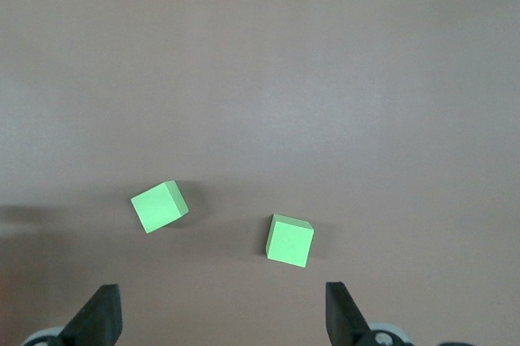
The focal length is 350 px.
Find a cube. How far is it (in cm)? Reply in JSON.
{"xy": [290, 238], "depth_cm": 53.4}
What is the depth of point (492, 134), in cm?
57.4
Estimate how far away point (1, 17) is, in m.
0.579
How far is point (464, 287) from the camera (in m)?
0.586
